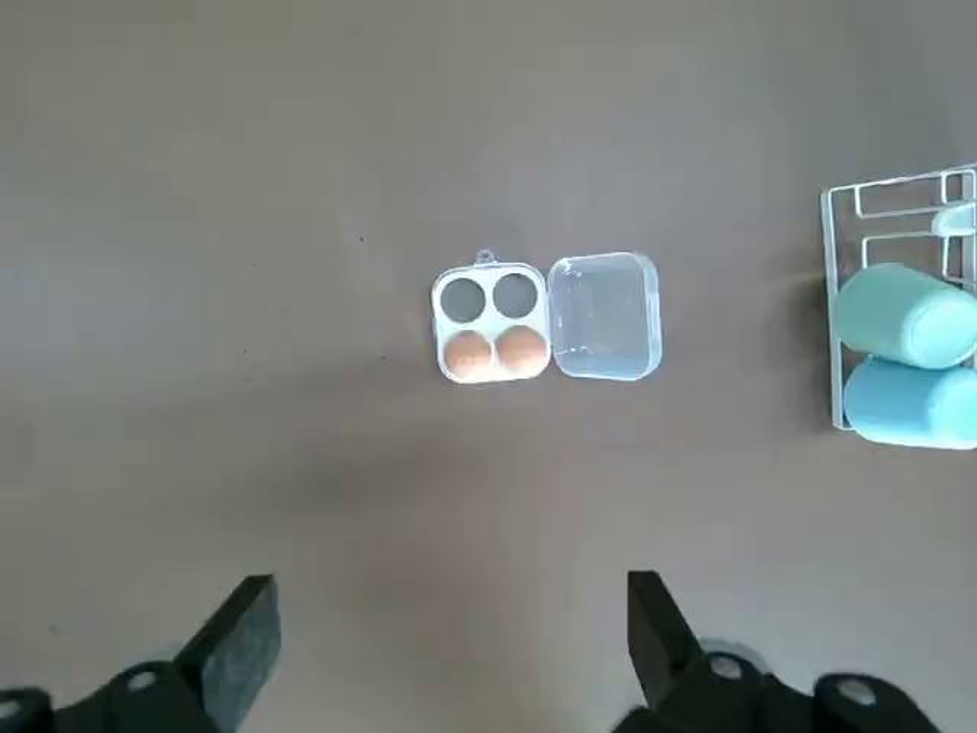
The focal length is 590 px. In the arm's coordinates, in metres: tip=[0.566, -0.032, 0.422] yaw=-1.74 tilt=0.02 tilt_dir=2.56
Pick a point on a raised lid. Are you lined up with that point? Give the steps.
Raised lid: at (605, 318)
Where the gripper would land: (485, 375)
Gap right in the picture ≈ 0.104 m
Gap up in the picture ≈ 0.049 m
Picture right, in the arm's axes = (cos(yaw), sin(yaw)) = (cos(-1.74), sin(-1.74)) = (-0.168, -0.986)
Picture up, in the arm's axes = (-sin(yaw), cos(yaw)) = (0.986, -0.168)
Move = gap right × picture right + gap up × picture up = 0.104 × (-0.168, -0.986) + 0.049 × (0.986, -0.168) = (0.031, -0.111) m
Target = tip + move = (0.566, -0.032) + (0.031, -0.111) = (0.597, -0.143) m
Length of the move = √(0.031² + (-0.111)²) = 0.115 m
Lined up (within 0.02 m)? 0.115 ≥ 0.02, so no
